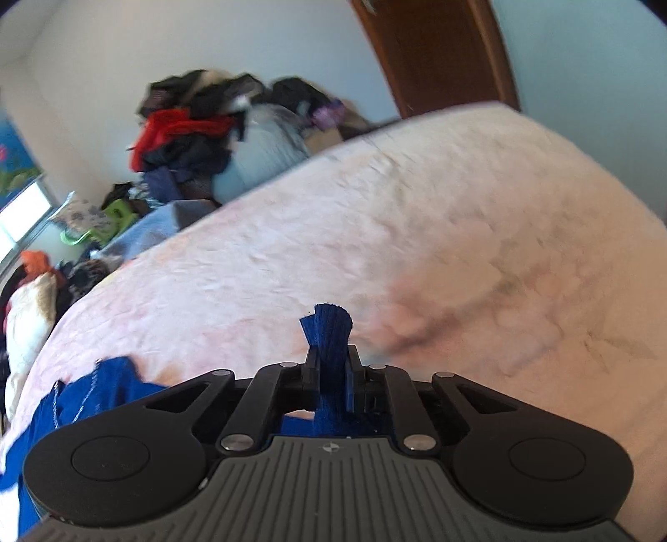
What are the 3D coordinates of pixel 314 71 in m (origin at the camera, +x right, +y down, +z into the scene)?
(-0.094, -1.275, 1.603)

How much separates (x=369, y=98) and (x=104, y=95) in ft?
6.67

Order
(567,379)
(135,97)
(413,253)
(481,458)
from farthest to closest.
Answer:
(135,97) > (413,253) > (567,379) > (481,458)

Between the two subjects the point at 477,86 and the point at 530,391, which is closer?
the point at 530,391

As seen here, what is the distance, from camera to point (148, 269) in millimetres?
365

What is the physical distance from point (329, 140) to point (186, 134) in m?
0.76

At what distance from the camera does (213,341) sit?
7.66 inches

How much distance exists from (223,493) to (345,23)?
2.05 meters

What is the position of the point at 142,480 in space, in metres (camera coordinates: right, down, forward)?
(-0.035, 0.038, 0.041)

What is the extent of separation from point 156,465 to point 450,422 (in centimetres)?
6.8

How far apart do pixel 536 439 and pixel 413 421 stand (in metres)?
0.03

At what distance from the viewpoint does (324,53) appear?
1.52m

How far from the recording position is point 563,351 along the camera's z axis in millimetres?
135

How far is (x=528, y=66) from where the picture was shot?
0.66 meters

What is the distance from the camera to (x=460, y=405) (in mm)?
69

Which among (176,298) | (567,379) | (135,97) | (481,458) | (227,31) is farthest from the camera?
(135,97)

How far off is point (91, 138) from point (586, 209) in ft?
9.93

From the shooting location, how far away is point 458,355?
161mm

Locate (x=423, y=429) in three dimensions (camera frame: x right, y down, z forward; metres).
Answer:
(0.021, 0.034, 0.062)

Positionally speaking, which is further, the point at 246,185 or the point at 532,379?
the point at 246,185

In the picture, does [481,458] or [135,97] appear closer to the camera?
[481,458]

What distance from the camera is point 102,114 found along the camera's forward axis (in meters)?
1.72

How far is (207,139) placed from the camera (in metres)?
1.35
